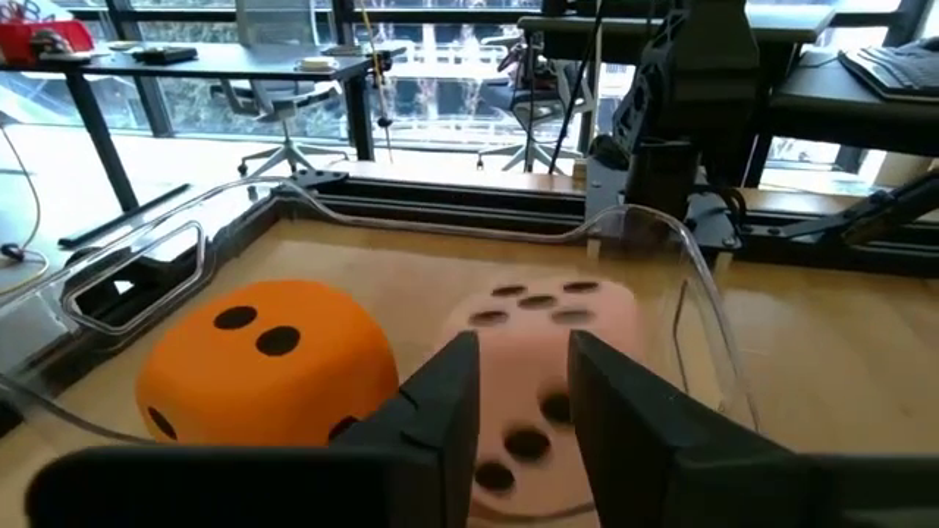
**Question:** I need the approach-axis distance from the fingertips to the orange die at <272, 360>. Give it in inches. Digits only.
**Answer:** 2.2

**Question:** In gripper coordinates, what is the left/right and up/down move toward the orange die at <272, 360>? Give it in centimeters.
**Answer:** left 8.5, then down 3.6

